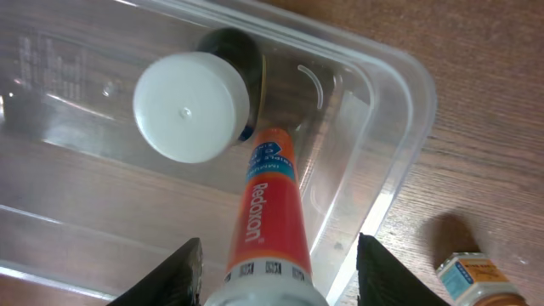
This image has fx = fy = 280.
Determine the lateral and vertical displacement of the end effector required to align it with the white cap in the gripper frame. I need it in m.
0.020 metres left, 0.052 metres up
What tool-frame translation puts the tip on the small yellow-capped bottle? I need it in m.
0.149 metres right, 0.092 metres down, 0.071 metres forward
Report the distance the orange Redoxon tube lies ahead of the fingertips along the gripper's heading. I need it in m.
0.010 metres
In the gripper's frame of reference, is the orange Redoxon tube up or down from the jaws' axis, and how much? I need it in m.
0.013 metres up
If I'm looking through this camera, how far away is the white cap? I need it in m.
0.072 metres
